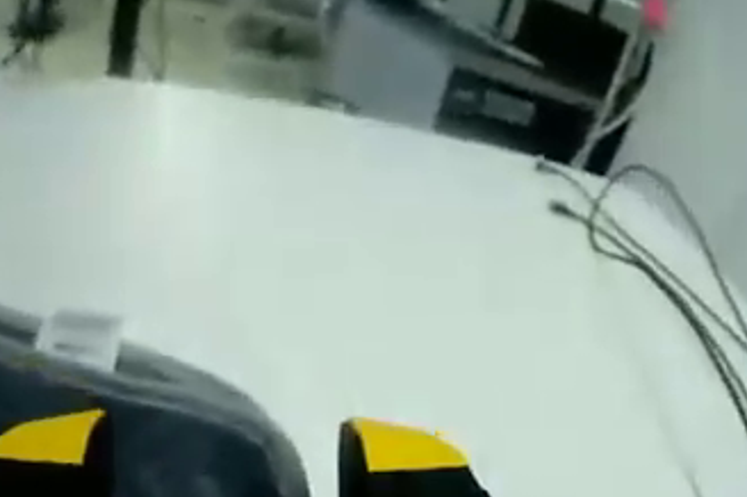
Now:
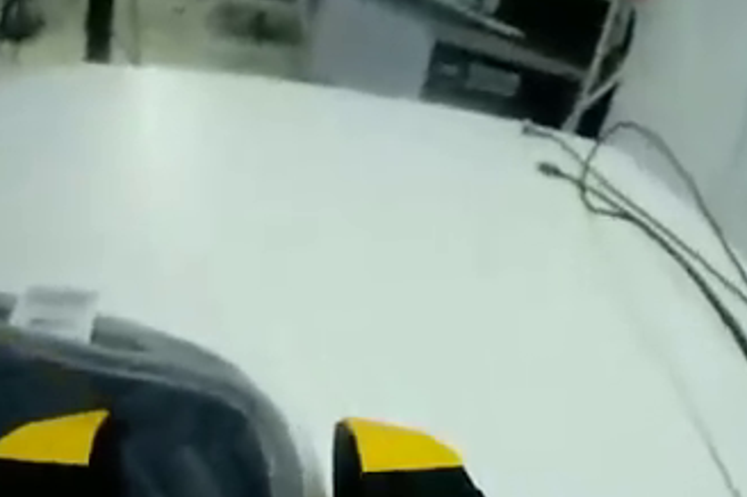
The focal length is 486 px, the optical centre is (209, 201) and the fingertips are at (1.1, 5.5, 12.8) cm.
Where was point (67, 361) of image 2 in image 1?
[91, 388]
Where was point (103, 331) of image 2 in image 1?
[127, 359]
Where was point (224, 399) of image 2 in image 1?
[245, 434]
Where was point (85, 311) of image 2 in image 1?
[109, 337]
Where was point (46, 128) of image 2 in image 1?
[70, 143]
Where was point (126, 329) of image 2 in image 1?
[150, 358]
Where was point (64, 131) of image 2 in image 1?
[88, 146]
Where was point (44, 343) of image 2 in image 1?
[70, 369]
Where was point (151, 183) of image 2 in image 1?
[172, 206]
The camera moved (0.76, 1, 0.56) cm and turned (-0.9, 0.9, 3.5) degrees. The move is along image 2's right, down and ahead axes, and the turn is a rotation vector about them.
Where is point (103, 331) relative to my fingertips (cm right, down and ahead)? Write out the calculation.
Same point in image 1: (127, 359)
Lens distortion: small
Corrected for the turn = (127, 359) rotated by (0.9, -0.9, -3.5) degrees = (129, 356)
Disparity in x = 129 - 103 = 26 px
Pixels from centre = 129 - 209 = -80 px
Depth = (focal length * move right - pixels from centre * move ahead) / disparity = (486 * 0.76 - (-80) * 0.56) / 26 = (369.36 - (-44.8)) / 26 = 414.16 / 26 = 15.9 cm
Right of the camera ~ -3.6 cm
Down from the camera ~ 4.4 cm
From the fingertips = (right, down, depth) - fingertips = (-3.6, 4.4, 15.9) - (1.1, 5.5, 12.8) = (-4.7, -1.1, 3.1) cm
If I closed now, would that point be between the fingertips? no
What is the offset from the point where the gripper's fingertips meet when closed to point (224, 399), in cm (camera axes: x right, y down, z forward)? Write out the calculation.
Same point in image 1: (245, 434)
Lens distortion: too large to triangulate
Depth ~ 12.5 cm
Right of the camera ~ 0.4 cm
Down from the camera ~ 5.4 cm
From the fingertips = (right, down, depth) - fingertips = (0.4, 5.4, 12.5) - (1.1, 5.5, 12.8) = (-0.7, -0.1, -0.3) cm
If I closed now, would that point be between the fingertips? yes
